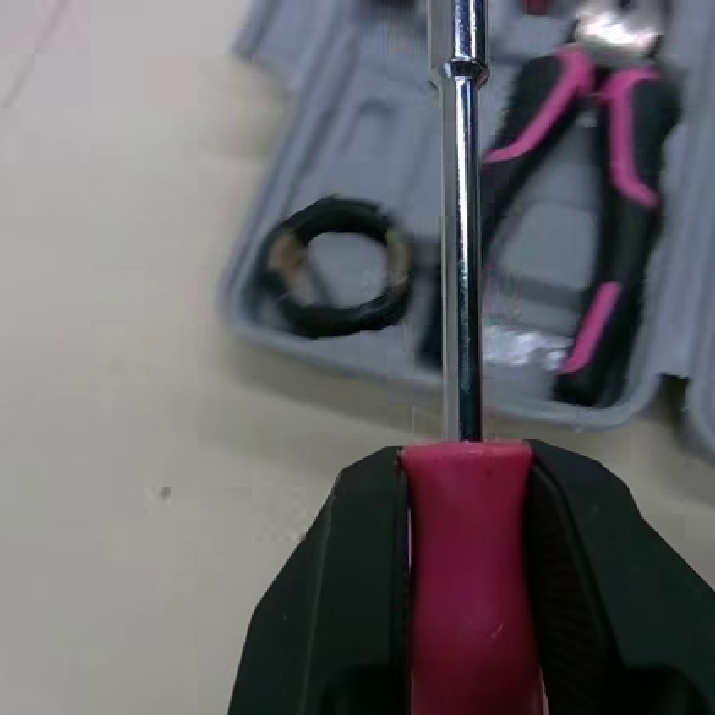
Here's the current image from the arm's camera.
Let's figure out how wide the black tape roll at pixel (333, 215) is. (in cm) Answer in JSON.
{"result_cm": 4.6}
What is the depth value of the black tape roll at pixel (333, 215), in cm? Answer in JSON.
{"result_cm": 20.1}
